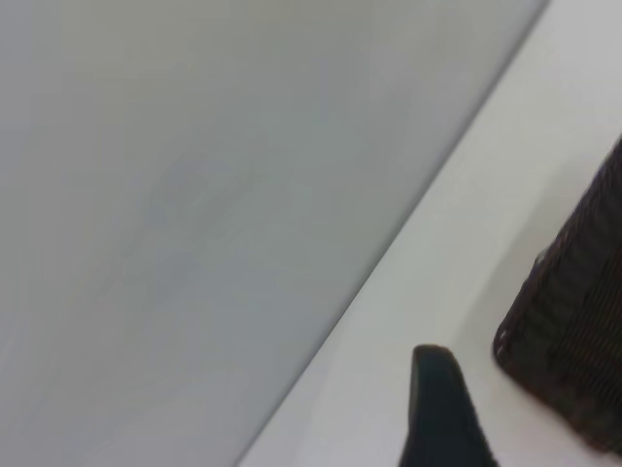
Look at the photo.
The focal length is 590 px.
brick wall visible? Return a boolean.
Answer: False
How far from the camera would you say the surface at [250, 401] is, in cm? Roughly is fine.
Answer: Approx. 87 centimetres.
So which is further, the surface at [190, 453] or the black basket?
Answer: The surface at [190, 453].
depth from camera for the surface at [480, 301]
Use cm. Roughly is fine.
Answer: Approx. 80 centimetres.
